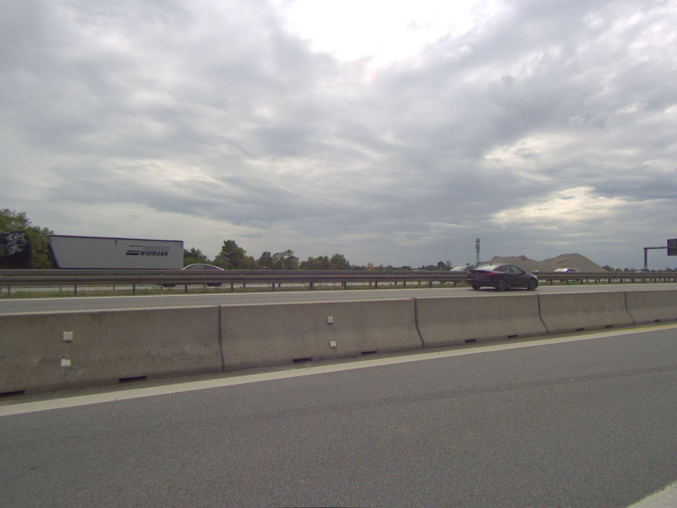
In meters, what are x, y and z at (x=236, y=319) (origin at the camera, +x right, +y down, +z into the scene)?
(-1.43, 0.88, 5.75)

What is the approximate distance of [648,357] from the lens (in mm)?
6782

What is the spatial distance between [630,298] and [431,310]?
7084 millimetres

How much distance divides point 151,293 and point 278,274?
5.87 meters

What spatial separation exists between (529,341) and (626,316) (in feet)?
15.9

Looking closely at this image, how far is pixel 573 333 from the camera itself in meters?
8.80

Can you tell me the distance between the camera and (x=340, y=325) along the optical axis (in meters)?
6.64

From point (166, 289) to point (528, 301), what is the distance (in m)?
13.5

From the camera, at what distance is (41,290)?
15213 millimetres

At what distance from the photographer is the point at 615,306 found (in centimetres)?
1095

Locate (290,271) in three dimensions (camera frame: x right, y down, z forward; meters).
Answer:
(-2.67, 0.95, 23.08)

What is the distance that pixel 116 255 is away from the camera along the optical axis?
31605 mm

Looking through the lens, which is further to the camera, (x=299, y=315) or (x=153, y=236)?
(x=153, y=236)

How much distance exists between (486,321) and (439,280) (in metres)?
13.6

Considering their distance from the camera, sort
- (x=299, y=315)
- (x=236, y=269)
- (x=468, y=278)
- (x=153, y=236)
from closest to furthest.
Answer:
(x=299, y=315) < (x=236, y=269) < (x=468, y=278) < (x=153, y=236)

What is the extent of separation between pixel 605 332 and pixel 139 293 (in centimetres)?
1430

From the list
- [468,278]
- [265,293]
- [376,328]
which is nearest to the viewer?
[376,328]

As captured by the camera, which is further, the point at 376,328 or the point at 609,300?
the point at 609,300

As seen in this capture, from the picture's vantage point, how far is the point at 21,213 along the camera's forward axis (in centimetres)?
5826

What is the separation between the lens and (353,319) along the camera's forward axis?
266 inches

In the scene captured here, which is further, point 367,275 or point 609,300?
point 367,275

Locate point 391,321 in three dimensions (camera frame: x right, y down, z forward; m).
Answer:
(0.90, 1.10, 7.13)

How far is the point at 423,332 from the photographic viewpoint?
7.38 meters
